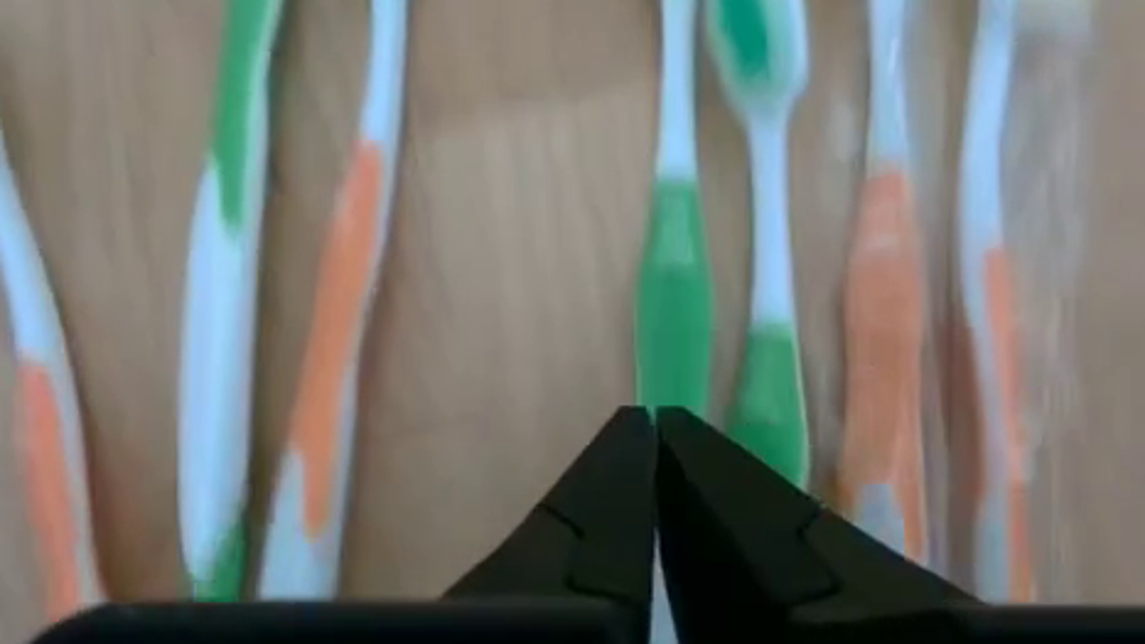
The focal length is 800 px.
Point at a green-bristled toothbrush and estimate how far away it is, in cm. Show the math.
Position in the image: (229, 210)
Opposite edges: (193, 223), (259, 228)
Size in the image = √((259 - 193)² + (228 - 223)²) = 66 px
True size ≈ 1.1 cm
Depth = focal length × true size / size in the image = 800 × 1.1 / 66 = 13.3 cm
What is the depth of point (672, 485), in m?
0.086
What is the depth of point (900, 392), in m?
0.127
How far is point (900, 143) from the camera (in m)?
0.133
